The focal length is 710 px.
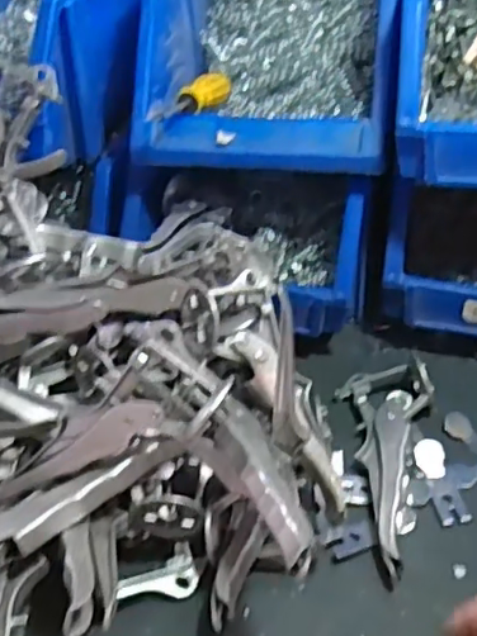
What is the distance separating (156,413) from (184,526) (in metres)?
0.080

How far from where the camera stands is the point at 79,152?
1.946 ft

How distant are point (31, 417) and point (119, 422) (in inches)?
3.00

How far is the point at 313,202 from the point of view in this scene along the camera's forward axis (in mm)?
608

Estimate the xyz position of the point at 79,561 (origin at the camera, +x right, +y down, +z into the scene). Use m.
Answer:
(-0.085, 0.130, 0.402)

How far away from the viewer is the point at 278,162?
0.527 m

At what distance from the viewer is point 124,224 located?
0.590 m

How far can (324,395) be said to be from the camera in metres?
0.569

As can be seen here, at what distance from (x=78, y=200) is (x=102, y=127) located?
72mm

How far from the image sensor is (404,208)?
0.550 metres

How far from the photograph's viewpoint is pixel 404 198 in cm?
54.8

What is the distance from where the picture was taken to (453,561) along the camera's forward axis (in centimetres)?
45.9

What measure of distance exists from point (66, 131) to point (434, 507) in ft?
1.320

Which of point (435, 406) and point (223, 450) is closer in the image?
point (223, 450)

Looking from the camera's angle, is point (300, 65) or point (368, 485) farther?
point (300, 65)

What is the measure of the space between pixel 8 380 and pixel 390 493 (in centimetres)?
27.3

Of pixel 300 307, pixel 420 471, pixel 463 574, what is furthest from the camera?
pixel 300 307

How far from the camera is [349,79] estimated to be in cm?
58.2

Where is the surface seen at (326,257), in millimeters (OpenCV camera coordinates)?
(75, -51, 601)

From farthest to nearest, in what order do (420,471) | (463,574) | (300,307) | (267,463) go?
1. (300,307)
2. (420,471)
3. (463,574)
4. (267,463)

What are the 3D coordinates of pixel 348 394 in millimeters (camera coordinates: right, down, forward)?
(86, 60, 562)

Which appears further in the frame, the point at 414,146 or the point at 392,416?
the point at 392,416

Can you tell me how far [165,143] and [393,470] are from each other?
291 mm
